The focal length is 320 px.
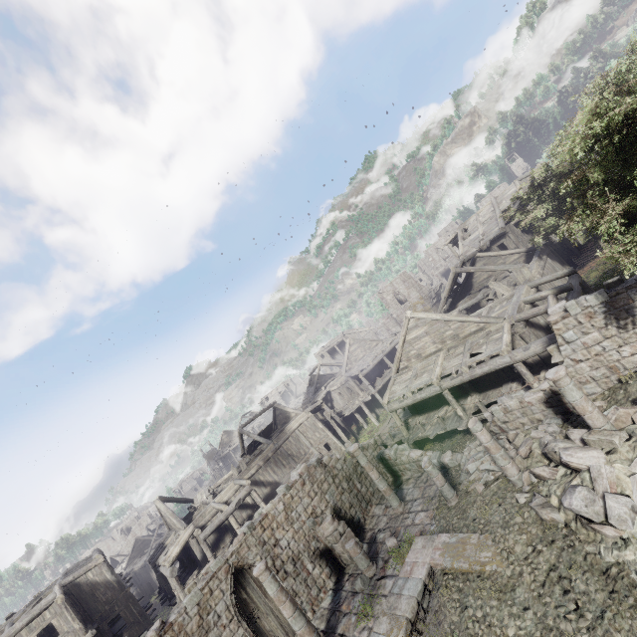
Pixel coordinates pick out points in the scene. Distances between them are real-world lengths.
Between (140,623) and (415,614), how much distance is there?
20.4 metres

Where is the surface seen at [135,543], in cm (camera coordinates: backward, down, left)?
(-6244, 4419, 3580)

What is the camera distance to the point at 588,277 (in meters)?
22.0

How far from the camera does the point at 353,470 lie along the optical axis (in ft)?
63.0

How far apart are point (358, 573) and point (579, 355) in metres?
13.2

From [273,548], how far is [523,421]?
12556 millimetres

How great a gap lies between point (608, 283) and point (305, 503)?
52.9 ft

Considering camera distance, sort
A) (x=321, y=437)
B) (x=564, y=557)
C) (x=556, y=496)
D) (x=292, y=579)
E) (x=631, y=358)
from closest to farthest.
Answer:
(x=564, y=557), (x=556, y=496), (x=631, y=358), (x=292, y=579), (x=321, y=437)

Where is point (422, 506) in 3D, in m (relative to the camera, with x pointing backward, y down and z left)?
(-15.74, 9.27, -5.14)

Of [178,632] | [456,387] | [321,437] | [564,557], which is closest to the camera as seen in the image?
[564,557]

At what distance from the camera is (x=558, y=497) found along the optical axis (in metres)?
9.95

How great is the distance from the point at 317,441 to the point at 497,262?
2385cm

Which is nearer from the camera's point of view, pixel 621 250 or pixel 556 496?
pixel 621 250

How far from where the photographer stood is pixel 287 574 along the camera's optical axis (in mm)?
14469

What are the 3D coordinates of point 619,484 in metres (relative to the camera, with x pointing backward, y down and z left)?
(-8.34, 4.34, -7.88)

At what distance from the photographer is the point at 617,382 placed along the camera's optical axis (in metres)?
11.2

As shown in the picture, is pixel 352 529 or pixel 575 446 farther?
pixel 352 529

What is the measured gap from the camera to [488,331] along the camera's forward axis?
17.1m

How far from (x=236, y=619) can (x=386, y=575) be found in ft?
20.6

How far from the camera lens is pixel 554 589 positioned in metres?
8.29

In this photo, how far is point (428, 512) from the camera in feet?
49.4

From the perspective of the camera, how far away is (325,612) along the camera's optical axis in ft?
45.3
